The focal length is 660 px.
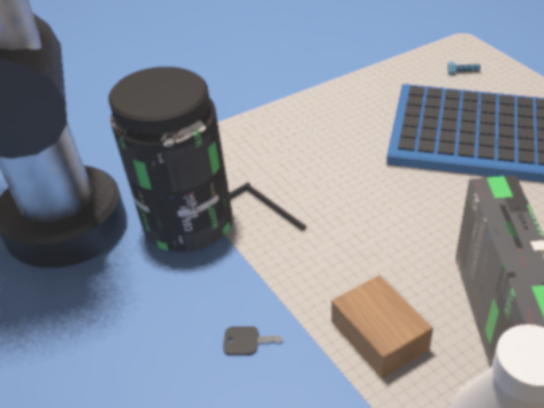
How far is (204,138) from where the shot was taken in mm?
508

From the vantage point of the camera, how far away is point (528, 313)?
0.385m

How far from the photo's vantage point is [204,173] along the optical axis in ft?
1.718

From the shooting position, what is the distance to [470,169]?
0.616 meters

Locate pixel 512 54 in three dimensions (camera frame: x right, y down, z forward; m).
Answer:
(0.287, -0.179, 0.784)

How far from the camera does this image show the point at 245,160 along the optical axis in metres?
0.661

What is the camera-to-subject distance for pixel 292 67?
2.583 ft

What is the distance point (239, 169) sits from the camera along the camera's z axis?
651 mm

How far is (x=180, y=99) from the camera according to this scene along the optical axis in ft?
1.632

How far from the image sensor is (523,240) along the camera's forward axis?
1.416 feet
